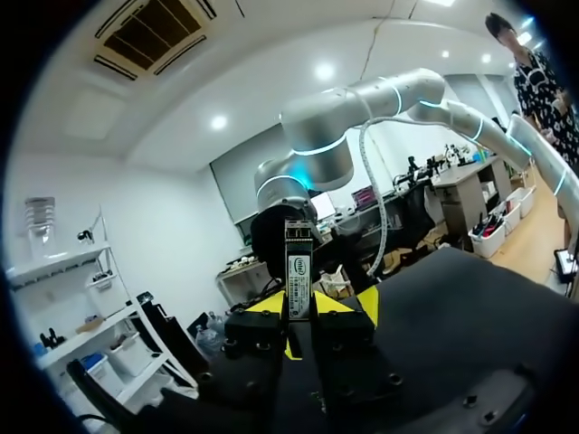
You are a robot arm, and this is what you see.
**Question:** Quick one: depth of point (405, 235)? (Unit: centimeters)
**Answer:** 160.2 cm

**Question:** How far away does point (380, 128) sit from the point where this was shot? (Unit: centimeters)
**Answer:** 262.3 cm

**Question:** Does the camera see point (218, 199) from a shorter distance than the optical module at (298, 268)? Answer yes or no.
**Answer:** No

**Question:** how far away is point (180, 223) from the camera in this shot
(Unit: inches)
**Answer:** 89.5 in

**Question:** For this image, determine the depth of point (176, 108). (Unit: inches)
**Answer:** 53.3 in

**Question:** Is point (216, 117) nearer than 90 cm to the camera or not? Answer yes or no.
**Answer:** No

